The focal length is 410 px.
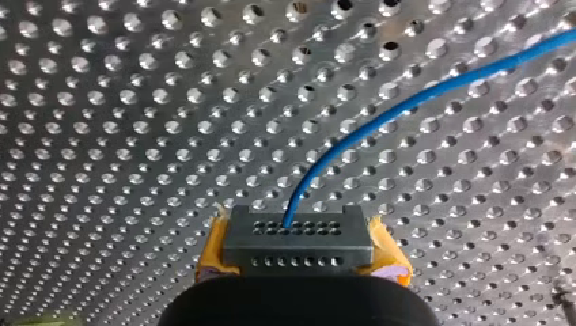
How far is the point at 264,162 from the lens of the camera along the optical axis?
0.794ft

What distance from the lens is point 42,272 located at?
37.2cm

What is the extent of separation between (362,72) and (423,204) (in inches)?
3.62

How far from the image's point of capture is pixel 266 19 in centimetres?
18.6

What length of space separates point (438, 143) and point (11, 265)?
15.07 inches

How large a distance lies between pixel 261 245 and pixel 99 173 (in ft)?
0.66

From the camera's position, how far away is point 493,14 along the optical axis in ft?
0.55

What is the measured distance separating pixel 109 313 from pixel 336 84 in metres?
0.34

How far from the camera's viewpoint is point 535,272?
263mm

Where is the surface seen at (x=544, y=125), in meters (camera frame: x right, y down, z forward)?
(0.122, -0.023, 0.196)

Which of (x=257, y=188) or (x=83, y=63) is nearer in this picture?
(x=83, y=63)

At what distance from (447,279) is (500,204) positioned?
0.07 metres

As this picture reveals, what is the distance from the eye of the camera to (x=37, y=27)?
0.21m

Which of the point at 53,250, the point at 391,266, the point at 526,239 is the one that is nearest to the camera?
the point at 391,266

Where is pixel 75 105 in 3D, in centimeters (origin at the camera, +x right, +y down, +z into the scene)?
(-12.5, -4.0, 23.9)

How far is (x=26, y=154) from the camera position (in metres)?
0.27

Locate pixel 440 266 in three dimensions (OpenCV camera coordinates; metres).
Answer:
(0.101, 0.062, 0.275)

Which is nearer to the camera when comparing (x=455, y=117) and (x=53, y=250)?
(x=455, y=117)

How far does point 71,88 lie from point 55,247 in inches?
6.73

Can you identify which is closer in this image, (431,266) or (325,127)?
(325,127)

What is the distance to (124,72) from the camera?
21.8cm

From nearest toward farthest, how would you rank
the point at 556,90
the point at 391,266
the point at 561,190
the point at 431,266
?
the point at 391,266
the point at 556,90
the point at 561,190
the point at 431,266

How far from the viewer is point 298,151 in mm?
232
